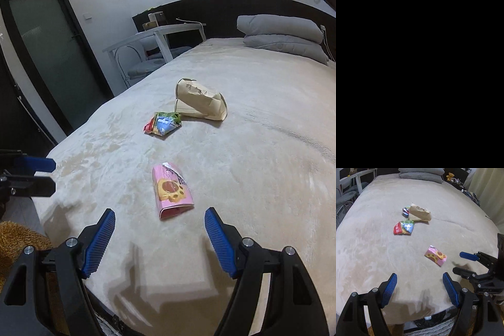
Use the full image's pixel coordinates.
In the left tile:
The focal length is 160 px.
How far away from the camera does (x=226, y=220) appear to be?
6.13 inches

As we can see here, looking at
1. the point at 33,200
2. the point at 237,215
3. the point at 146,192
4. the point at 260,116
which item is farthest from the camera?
the point at 33,200

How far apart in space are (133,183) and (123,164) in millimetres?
47

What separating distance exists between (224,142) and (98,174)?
0.210m

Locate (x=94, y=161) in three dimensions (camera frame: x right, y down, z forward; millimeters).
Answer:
(-140, -13, 281)

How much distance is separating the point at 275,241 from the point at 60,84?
1.669 m

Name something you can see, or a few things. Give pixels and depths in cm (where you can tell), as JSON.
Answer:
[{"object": "brown paper bag", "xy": [200, 100], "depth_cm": 23.7}, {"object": "beige bed", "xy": [264, 168], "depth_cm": 17.8}, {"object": "pink snack wrapper", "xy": [172, 191], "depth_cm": 17.3}, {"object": "brown rug", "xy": [10, 248]}]

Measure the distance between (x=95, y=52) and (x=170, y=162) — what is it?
174.1 cm

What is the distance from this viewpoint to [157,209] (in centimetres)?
18.6

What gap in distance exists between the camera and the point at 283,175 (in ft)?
0.531

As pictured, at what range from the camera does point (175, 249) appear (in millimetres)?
152

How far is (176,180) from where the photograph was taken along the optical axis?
0.604 feet

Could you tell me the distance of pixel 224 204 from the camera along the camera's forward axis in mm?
168

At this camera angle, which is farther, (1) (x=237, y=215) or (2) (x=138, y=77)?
(2) (x=138, y=77)

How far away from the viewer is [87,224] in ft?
0.645

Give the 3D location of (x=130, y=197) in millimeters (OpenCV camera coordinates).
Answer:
(-49, 40, 206)

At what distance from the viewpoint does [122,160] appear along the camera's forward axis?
0.858ft
